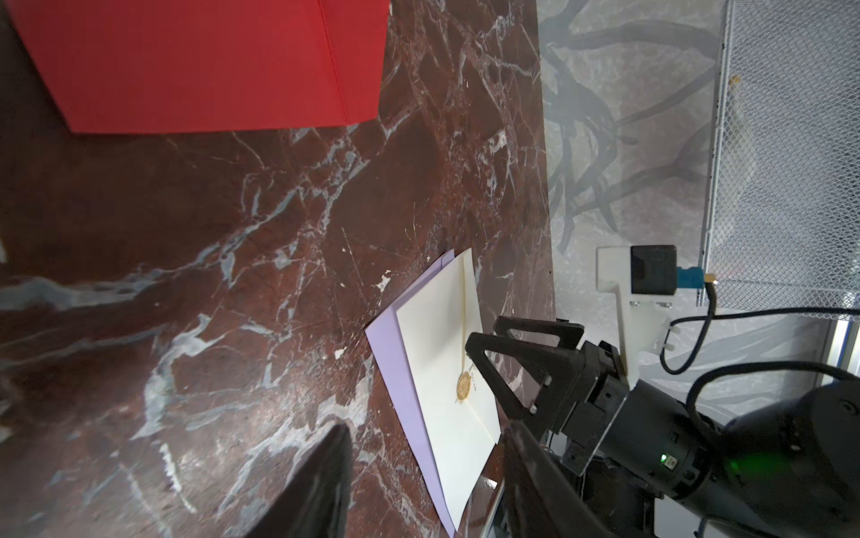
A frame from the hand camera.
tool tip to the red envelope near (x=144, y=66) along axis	5.8 cm.
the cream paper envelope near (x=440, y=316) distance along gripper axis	14.1 cm.
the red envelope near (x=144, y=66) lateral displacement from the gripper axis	Left: 9.6 cm.
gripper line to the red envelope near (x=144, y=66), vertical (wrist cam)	Up: 9.9 cm.
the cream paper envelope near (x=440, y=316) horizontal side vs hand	Right.
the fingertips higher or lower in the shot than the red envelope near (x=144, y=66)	Lower.
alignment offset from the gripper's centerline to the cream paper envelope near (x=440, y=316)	Right: 1.0 cm, down: 5.7 cm.
